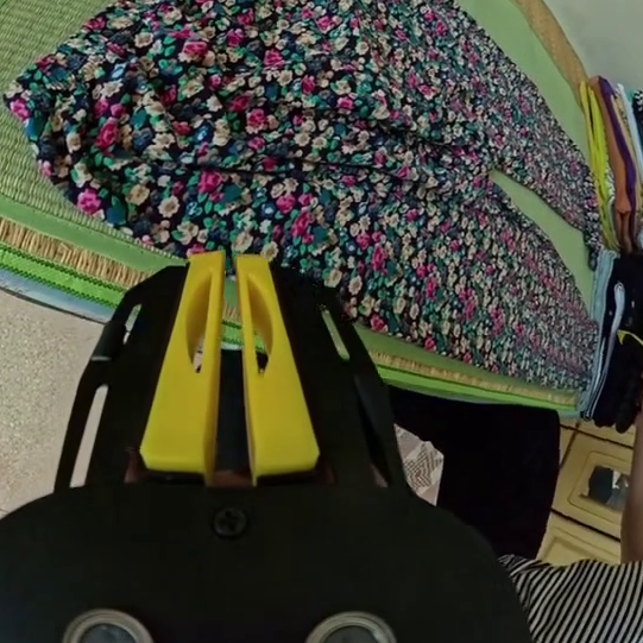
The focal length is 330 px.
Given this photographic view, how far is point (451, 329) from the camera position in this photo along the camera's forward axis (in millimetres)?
328

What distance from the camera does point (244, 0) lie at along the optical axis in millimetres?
162

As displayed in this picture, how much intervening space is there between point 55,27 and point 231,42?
0.12 meters

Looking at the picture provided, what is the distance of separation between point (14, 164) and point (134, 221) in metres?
0.08

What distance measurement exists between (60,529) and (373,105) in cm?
27.4

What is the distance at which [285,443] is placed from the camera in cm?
7.0

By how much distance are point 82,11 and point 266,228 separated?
0.646 ft

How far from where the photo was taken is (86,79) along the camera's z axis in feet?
0.39

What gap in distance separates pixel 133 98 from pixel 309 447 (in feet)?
0.62

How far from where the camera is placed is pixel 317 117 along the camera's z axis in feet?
0.70

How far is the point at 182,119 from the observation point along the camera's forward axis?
16.4 centimetres

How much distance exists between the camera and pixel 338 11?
198 mm

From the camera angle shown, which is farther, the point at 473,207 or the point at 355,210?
the point at 473,207

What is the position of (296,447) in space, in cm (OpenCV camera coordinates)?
(-0.4, 2.7, 7.0)

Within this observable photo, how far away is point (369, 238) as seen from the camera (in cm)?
25.3

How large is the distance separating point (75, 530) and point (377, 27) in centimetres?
38.1

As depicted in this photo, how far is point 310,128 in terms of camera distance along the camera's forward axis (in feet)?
0.70

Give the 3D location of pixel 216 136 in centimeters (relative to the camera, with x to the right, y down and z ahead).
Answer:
(-5.6, -10.6, 16.6)

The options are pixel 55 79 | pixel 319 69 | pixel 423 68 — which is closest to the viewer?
pixel 55 79

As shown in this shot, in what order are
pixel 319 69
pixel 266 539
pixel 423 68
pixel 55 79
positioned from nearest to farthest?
1. pixel 266 539
2. pixel 55 79
3. pixel 319 69
4. pixel 423 68

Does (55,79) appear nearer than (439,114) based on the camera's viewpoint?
Yes

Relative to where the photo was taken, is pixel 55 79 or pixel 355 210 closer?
pixel 55 79

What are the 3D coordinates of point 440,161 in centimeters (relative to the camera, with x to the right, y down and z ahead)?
(11.9, -14.3, 29.0)
